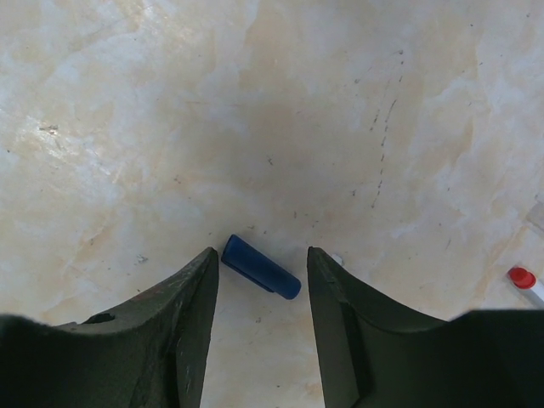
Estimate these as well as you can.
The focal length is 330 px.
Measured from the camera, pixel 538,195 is 17.2 centimetres away.
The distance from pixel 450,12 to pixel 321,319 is 13.0 centimetres.
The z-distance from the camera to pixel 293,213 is 15.1 centimetres.
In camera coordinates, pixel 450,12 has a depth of 13.2 centimetres.
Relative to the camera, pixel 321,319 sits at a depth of 10.6 centimetres.
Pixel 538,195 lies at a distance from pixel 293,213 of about 13.1 centimetres.
